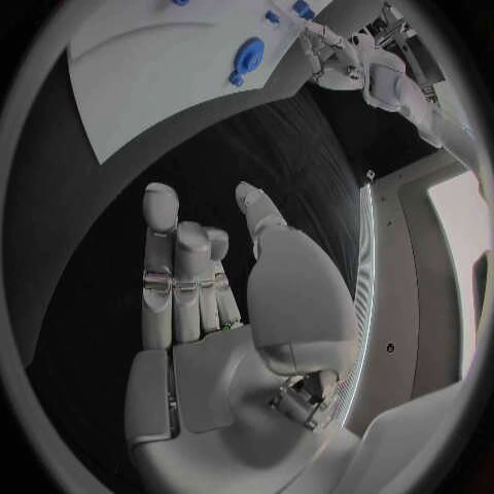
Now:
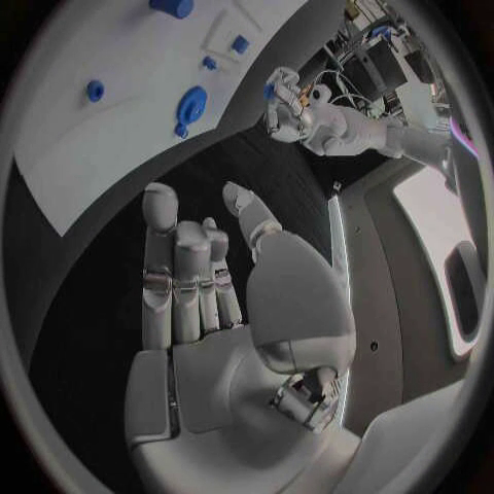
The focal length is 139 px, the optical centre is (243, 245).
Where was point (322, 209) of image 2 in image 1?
[354, 196]
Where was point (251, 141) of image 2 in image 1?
[286, 116]
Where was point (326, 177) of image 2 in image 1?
[360, 164]
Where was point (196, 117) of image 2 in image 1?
[253, 68]
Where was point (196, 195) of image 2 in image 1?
[230, 162]
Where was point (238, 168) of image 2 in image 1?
[273, 141]
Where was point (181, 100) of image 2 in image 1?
[241, 47]
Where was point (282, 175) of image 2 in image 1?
[316, 154]
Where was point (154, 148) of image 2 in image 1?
[208, 92]
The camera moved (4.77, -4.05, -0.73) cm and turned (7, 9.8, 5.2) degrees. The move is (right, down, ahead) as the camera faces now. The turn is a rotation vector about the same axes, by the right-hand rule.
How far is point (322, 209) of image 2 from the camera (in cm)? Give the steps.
Same point in image 1: (354, 196)
Lens distortion: too large to triangulate
Estimated depth: about 205.7 cm
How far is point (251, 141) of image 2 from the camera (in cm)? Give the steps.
Same point in image 1: (286, 116)
Lens distortion: too large to triangulate
Estimated depth: about 133.9 cm
